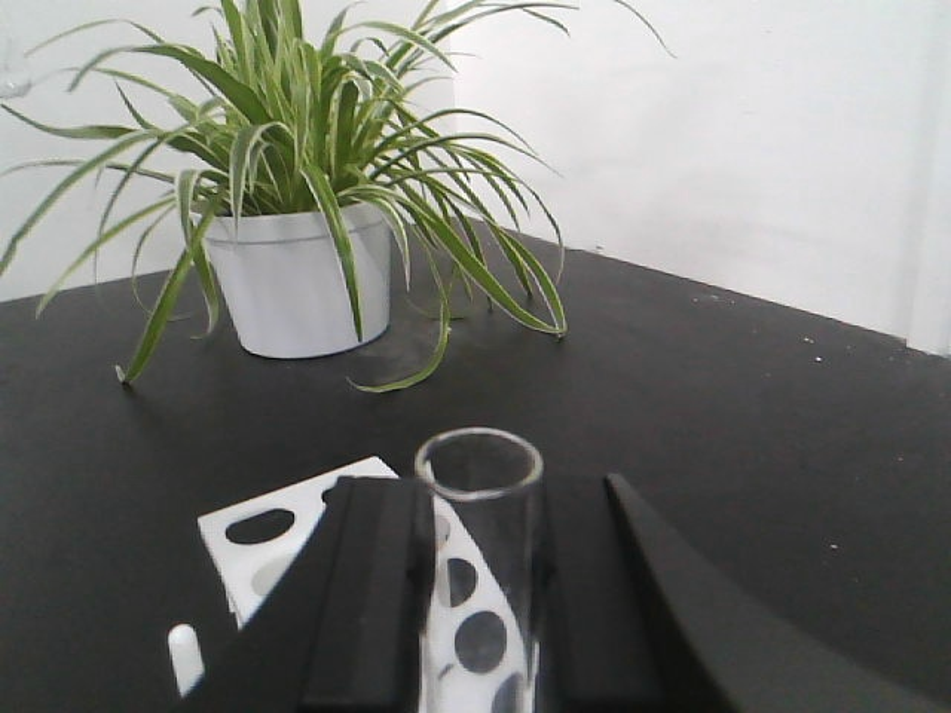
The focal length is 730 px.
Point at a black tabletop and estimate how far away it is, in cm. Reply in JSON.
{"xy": [712, 401], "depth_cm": 51.4}
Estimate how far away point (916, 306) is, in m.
0.57
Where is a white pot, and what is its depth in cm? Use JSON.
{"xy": [297, 282], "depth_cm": 60.9}
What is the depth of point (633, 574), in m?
0.09
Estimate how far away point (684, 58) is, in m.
0.71
